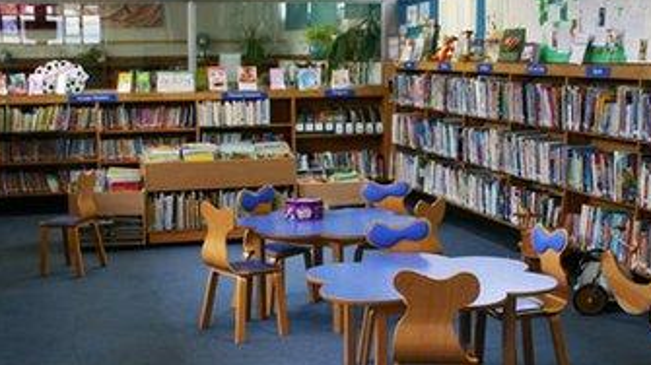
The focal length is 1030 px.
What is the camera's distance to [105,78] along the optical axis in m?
12.4

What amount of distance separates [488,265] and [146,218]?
4687 millimetres

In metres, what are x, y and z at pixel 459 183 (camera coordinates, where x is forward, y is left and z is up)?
(10.03, -1.31, -0.01)

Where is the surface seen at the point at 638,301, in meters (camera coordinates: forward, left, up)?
(6.84, -2.09, -0.80)

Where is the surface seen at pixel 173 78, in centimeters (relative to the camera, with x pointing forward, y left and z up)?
(1123, 165, 113)

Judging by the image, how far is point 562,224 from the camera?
8127 millimetres

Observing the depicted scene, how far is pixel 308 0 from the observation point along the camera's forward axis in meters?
12.5

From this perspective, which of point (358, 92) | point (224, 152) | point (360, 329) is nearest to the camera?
point (360, 329)

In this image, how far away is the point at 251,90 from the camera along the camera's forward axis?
11303 mm

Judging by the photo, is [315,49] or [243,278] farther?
[315,49]

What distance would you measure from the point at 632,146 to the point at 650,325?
1436 mm

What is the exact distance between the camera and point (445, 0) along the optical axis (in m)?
10.8

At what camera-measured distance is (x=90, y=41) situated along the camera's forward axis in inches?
501

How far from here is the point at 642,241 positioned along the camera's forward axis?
7.06m

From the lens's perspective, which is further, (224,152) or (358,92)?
(358,92)

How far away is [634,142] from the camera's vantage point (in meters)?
7.28

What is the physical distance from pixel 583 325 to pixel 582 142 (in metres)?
1.87

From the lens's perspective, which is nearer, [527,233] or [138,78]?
[527,233]

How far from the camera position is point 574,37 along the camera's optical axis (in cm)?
817

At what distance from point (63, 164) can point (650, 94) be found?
6783 millimetres

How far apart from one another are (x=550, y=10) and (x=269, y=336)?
12.7ft

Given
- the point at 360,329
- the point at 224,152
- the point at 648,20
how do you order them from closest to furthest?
the point at 360,329, the point at 648,20, the point at 224,152

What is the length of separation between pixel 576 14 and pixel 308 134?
13.7 feet
